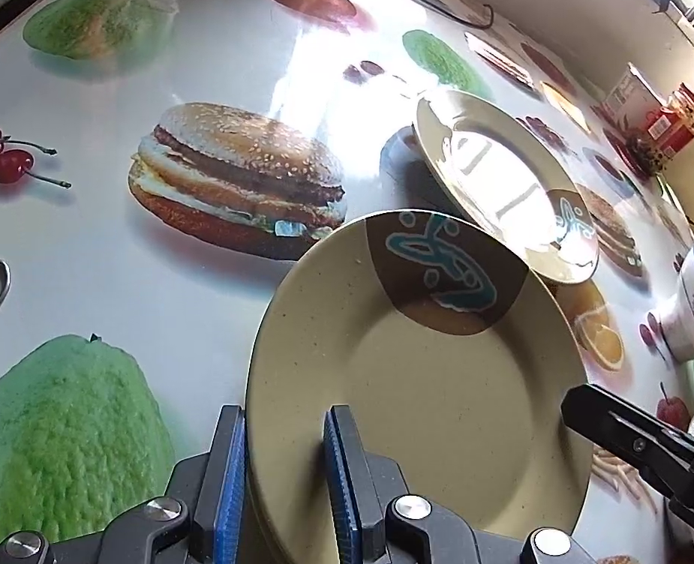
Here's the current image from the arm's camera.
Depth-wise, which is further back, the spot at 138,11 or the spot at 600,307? It's the spot at 600,307.
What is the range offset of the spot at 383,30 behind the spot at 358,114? 0.084 m.
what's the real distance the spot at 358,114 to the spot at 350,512 They're about 0.221 m apart.
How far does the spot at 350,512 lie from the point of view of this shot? I'd say 0.078 m.
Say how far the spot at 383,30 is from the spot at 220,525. Somewhere around 0.366 m.
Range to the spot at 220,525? It's 0.071 m away.
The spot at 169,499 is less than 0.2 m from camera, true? yes
